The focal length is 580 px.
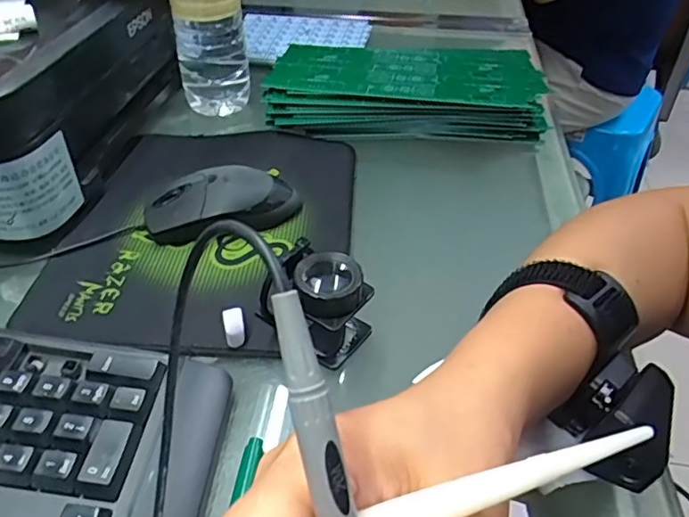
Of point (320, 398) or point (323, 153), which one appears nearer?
point (320, 398)

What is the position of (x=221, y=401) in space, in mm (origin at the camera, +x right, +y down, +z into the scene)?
(-67, 78, 313)

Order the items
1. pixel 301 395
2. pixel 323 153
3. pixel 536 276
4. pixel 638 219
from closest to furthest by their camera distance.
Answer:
pixel 301 395 → pixel 536 276 → pixel 638 219 → pixel 323 153

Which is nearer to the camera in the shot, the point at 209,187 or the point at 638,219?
the point at 638,219

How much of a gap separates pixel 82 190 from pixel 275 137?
170 mm

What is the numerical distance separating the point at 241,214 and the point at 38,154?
0.138 metres

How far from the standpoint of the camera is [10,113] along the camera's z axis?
35.2 cm

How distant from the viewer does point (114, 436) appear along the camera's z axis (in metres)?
0.270

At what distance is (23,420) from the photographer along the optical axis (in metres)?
0.268

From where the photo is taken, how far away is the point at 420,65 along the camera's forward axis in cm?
54.8

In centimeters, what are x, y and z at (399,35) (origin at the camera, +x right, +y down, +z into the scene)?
(6.8, -27.7, 71.9)

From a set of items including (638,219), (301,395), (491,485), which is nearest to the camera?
(301,395)

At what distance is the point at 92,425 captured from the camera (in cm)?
27.2

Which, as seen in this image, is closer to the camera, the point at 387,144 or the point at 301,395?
the point at 301,395

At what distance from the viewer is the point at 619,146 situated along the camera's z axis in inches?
46.27

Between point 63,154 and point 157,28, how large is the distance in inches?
6.56

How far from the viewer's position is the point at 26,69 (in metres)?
0.367

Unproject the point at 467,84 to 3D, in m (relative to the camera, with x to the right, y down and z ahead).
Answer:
(0.109, -0.154, 0.514)

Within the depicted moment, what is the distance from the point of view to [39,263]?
0.406 m

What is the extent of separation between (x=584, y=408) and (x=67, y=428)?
0.241 m

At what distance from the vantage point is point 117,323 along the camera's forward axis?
363 millimetres

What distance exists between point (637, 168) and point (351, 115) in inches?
39.52

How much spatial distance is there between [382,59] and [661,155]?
1.684 m
